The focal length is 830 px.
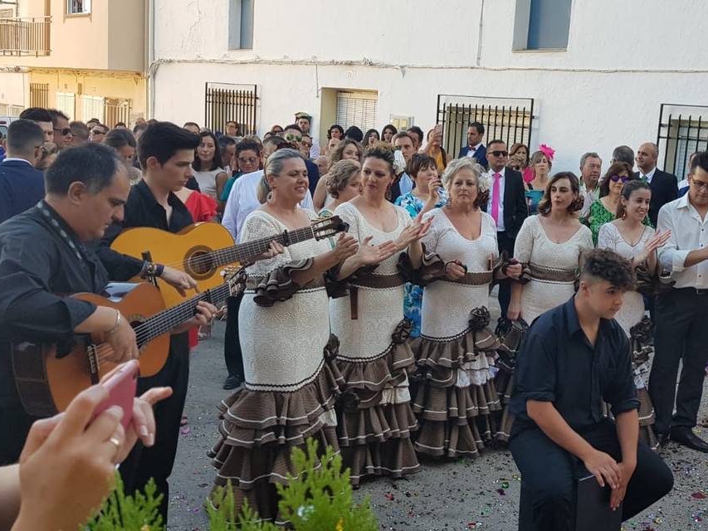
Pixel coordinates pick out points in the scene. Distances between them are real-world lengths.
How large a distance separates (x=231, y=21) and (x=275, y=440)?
1743cm

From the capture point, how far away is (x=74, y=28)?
24.7m

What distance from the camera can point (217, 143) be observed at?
1000cm

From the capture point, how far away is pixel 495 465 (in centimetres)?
583

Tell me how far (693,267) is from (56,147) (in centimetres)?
577

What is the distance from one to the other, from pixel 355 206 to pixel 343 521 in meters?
3.83

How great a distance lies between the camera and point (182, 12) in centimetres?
2183

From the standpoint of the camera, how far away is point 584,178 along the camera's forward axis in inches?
400

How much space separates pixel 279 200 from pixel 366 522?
329cm

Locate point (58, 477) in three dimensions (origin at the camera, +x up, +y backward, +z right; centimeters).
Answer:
(-38, -152, -54)

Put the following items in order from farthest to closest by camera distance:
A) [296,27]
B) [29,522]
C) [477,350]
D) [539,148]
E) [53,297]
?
[296,27] > [539,148] > [477,350] > [53,297] > [29,522]

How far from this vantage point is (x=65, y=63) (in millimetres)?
25143

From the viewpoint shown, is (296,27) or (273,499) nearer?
(273,499)

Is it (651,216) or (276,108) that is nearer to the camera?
(651,216)

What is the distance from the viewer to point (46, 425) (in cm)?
159

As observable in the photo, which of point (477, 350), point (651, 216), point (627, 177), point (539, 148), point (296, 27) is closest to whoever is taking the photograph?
point (477, 350)

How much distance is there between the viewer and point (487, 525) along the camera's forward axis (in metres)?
4.94

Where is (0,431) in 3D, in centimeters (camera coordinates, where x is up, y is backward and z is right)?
(-67, -339, -143)

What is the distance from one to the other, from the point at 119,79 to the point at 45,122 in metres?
17.7

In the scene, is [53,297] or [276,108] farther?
[276,108]

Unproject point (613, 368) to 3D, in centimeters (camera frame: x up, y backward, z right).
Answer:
(-54, -434, 136)

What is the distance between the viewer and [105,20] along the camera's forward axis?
74.9 feet

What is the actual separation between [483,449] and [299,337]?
1967 millimetres
